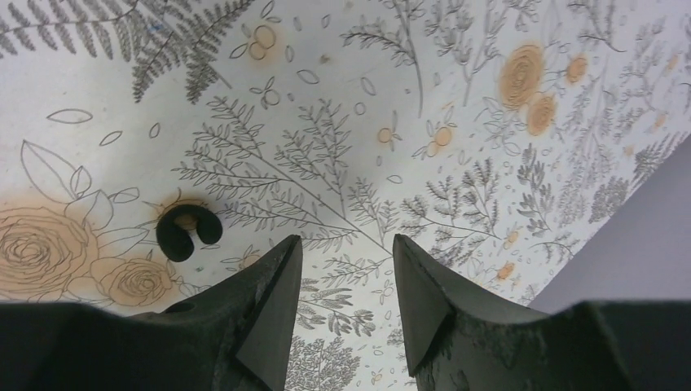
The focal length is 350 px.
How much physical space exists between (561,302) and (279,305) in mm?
383

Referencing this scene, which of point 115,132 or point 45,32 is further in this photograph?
point 115,132

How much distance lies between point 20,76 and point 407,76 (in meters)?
0.154

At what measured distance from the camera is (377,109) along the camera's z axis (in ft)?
0.593

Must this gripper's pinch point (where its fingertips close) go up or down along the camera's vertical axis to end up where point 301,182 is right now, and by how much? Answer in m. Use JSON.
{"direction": "up", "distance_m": 0.027}

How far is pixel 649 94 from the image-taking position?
0.302 meters

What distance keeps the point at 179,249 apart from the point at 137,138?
48 mm

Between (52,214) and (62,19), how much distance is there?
0.231ft

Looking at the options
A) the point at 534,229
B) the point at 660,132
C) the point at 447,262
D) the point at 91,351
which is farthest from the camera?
the point at 660,132

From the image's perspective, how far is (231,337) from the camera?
0.063 m

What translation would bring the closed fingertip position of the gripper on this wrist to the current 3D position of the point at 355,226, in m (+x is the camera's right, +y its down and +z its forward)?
(0.005, -0.002, 0.059)

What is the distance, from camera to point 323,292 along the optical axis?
22.0 cm

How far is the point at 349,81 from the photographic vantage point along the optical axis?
167 mm

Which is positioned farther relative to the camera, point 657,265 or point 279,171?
point 657,265

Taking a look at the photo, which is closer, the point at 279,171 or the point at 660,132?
the point at 279,171

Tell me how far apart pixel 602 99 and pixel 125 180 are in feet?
1.066

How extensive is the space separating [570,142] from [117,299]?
31.8 cm

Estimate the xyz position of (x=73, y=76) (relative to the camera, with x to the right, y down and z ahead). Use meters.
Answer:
(-0.094, -0.042, 0.119)

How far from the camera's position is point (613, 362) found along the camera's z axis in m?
0.030

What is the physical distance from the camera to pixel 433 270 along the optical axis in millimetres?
101

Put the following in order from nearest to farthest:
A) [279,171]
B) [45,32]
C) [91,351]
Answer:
[91,351] < [45,32] < [279,171]

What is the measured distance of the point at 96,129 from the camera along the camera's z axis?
128 millimetres

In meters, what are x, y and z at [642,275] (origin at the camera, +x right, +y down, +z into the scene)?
(0.296, 0.077, 0.351)

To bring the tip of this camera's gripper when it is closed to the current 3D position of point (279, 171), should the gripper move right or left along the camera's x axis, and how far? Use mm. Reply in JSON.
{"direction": "left", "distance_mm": 33}

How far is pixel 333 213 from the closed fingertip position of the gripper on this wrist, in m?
0.049

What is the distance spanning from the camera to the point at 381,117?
18.4 centimetres

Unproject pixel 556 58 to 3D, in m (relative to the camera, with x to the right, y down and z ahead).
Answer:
(0.135, -0.092, 0.227)
